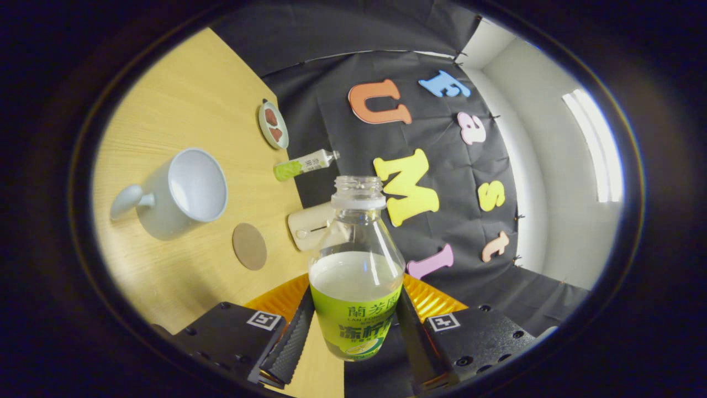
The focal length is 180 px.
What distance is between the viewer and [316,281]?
0.098 metres

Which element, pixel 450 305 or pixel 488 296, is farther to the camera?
pixel 488 296

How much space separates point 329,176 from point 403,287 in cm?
69.1

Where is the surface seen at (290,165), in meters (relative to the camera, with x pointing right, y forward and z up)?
(-0.216, 0.531, 0.136)

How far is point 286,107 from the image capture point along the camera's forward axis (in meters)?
0.688

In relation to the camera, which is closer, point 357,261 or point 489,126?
point 357,261

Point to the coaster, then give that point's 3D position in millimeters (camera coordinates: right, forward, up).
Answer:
[249, 246], at (-228, 311, -104)

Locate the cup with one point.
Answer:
(185,193)

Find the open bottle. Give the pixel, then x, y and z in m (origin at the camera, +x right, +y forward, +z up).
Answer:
[356, 277], at (-0.001, 0.092, -0.048)

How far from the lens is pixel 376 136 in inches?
30.06

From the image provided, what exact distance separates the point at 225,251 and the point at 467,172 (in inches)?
42.00

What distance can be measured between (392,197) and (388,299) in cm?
73.2

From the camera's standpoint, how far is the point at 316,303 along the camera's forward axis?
0.101 m

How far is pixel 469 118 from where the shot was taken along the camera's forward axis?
812mm

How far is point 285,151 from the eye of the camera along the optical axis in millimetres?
675

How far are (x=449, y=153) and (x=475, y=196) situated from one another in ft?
1.035

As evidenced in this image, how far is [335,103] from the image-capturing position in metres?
0.713

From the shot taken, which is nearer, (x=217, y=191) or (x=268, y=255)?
(x=217, y=191)

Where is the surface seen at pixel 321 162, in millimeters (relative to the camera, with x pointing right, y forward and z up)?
(-117, 539, 144)

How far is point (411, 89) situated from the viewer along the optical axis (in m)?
0.754
